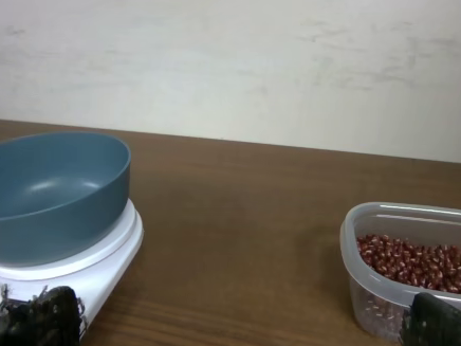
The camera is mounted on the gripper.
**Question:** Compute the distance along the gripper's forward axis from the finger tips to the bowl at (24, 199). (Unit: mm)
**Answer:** 251mm

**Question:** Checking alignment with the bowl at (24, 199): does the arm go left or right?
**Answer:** Left

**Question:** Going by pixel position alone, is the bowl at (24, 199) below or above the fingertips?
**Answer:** Above

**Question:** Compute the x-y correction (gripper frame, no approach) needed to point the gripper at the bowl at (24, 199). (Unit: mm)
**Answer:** 240mm left; 98mm down

